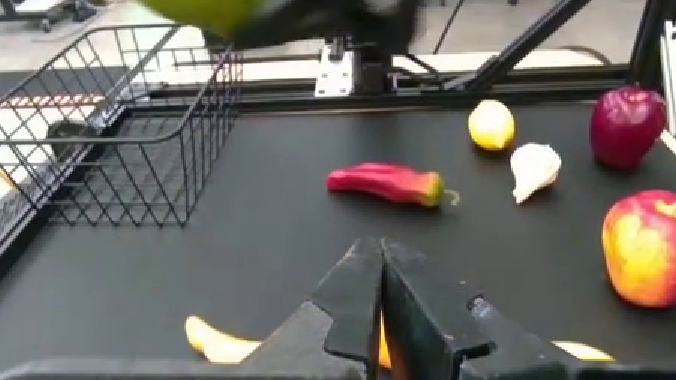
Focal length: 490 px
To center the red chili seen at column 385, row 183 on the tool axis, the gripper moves 4 centimetres to the right and 11 centimetres down.
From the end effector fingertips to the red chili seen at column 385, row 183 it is 39 centimetres.
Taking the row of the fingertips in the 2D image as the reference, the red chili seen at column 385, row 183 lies above it.
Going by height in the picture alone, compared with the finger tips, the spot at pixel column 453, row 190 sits higher.
